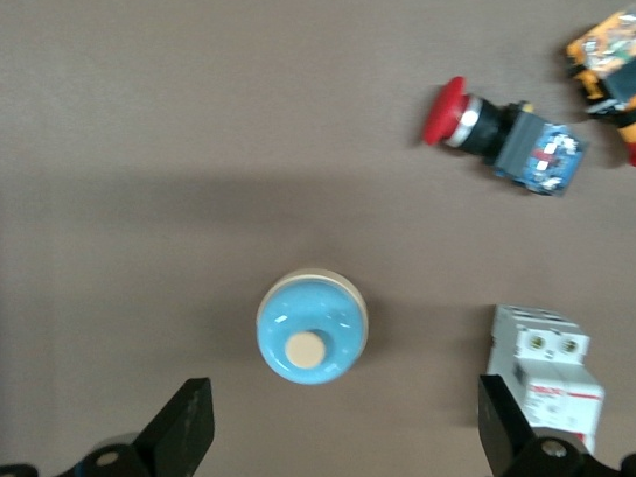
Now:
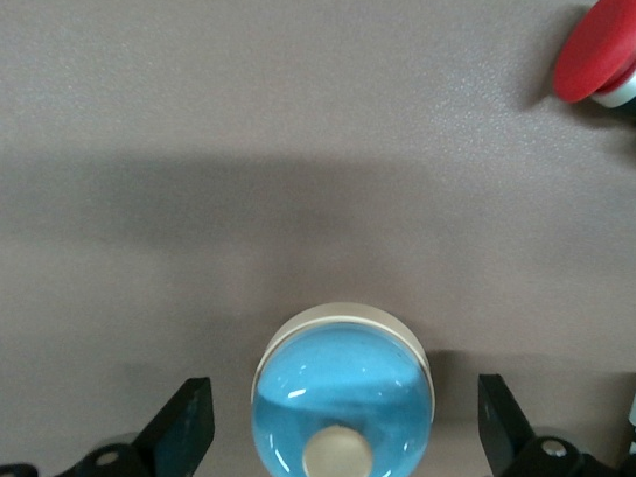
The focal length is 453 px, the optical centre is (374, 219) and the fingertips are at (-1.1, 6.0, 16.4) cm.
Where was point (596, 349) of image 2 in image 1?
[468, 291]
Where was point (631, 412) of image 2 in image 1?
[492, 329]
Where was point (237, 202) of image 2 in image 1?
[241, 209]
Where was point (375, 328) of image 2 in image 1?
[329, 281]
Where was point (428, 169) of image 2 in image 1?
[357, 185]
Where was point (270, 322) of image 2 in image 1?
[266, 282]
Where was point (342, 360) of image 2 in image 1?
[308, 299]
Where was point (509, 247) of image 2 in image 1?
[410, 230]
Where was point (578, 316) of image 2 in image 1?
[455, 271]
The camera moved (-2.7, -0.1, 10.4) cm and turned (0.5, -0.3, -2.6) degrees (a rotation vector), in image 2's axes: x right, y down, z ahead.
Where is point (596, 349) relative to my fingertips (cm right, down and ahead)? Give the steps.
Match in image 1: (468, 291)
Lens distortion: small
Corrected for the turn = (468, 291) rotated by (-0.5, 0.3, 2.6) degrees = (467, 299)
Parallax in x = 467 - 596 = -129 px
Pixels from centre = 467 - 374 = 93 px
Depth = (focal length * move right - pixels from centre * move ahead) / parallax = (453 * (-2.7) - 93 * 10.4) / (-129) = (-1223.1 - 967.2) / (-129) = -2190.3 / (-129) = 17.0 cm
Right of the camera = (x - centre x) * depth / focal length = (596 - 374) * 17.0 / 453 = 8.3 cm
Down from the camera = (y - centre y) * depth / focal length = (349 - 219) * 17.0 / 453 = 4.9 cm
From the fingertips = (right, down, depth) - fingertips = (8.3, 4.9, 17.0) - (-1.1, 6.0, 16.4) = (9.4, -1.1, 0.6) cm
Between the fingers? no
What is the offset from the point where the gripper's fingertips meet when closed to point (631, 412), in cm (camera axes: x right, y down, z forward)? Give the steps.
Match in image 1: (492, 329)
Lens distortion: small
Corrected for the turn = (492, 329) rotated by (-0.5, 0.3, 2.6) degrees = (490, 339)
Parallax in x = 490 - 631 = -141 px
Pixels from centre = 490 - 374 = 116 px
Depth = (focal length * move right - pixels from centre * move ahead) / parallax = (453 * (-2.7) - 116 * 10.4) / (-141) = (-1223.1 - 1206.4) / (-141) = -2429.5 / (-141) = 17.2 cm
Right of the camera ≈ 9.9 cm
Down from the camera ≈ 7.4 cm
From the fingertips = (right, down, depth) - fingertips = (9.9, 7.4, 17.2) - (-1.1, 6.0, 16.4) = (11.0, 1.4, 0.8) cm
Between the fingers? no
